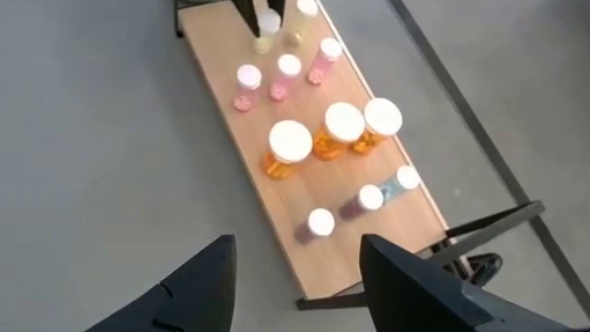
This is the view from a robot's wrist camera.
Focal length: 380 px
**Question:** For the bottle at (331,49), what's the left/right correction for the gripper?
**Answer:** right: 0.061 m

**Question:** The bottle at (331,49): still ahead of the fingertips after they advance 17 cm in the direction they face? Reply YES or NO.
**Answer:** YES

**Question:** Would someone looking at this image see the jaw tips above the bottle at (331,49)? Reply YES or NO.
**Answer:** NO

